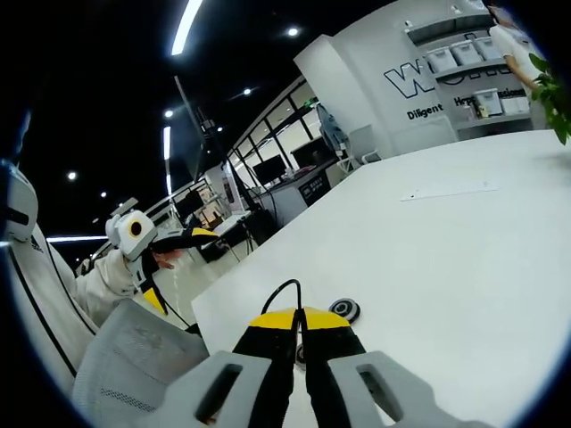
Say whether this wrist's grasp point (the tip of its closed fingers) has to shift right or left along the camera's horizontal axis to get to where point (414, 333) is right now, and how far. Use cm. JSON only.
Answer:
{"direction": "right", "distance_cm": 13.3}

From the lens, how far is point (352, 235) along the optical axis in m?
0.43

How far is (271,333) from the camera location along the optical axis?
0.237 ft

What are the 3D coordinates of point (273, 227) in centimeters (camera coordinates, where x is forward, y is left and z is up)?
(284.0, 31.9, -13.2)

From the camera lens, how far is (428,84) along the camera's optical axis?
54.07 inches

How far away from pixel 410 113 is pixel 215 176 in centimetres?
495.2

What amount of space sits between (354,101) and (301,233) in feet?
7.38

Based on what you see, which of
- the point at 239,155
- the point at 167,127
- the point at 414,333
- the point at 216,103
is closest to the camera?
the point at 414,333

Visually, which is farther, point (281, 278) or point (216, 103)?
point (216, 103)

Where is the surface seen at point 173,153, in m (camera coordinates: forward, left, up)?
(3.465, 2.748, 1.483)

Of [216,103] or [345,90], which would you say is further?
[216,103]

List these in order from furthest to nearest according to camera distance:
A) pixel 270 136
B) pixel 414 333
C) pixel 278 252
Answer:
pixel 270 136, pixel 278 252, pixel 414 333

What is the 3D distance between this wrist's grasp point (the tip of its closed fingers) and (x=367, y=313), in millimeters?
152

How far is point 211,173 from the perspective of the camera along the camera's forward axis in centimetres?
495.7

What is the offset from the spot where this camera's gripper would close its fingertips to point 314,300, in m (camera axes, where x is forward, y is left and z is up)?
(0.174, -0.030, -0.078)

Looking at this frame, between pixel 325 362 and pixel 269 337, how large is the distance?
27 mm

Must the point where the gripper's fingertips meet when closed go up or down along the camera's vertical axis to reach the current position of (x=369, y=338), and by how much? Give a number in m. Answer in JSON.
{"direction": "down", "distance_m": 0.083}

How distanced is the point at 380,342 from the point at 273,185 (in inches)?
108.77

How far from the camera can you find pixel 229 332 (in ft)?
1.02

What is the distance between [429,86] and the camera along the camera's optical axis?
138.8cm

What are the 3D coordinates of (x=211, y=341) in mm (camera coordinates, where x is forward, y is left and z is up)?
(299, 169, -251)

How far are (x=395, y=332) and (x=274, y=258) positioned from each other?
0.41 m

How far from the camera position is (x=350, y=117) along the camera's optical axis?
2185 millimetres

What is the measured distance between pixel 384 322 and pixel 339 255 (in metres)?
0.20

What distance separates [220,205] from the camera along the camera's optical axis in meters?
4.50

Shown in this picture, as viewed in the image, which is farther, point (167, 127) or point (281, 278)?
point (167, 127)

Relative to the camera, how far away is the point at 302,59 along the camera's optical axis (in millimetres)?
2060
